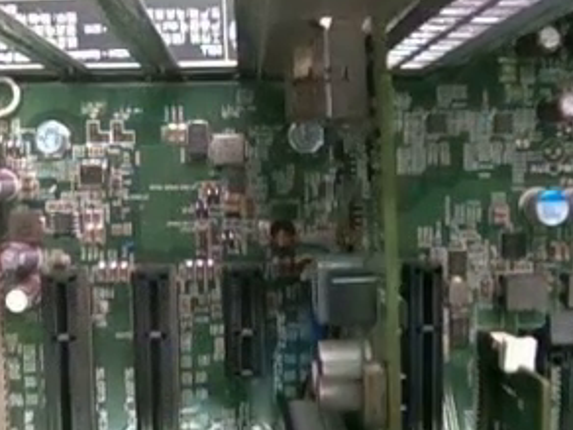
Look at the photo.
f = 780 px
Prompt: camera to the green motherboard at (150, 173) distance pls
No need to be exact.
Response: approx. 0.18 m

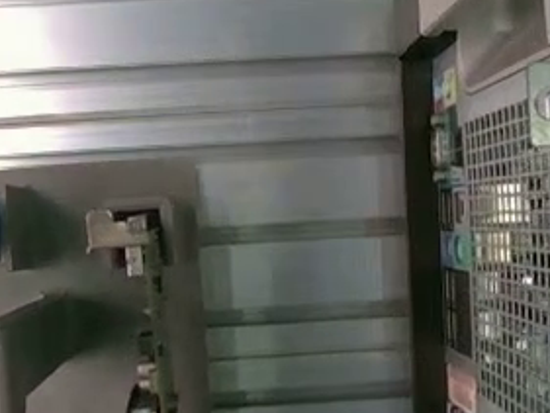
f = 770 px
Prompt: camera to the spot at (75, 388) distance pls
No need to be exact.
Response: approx. 0.36 m

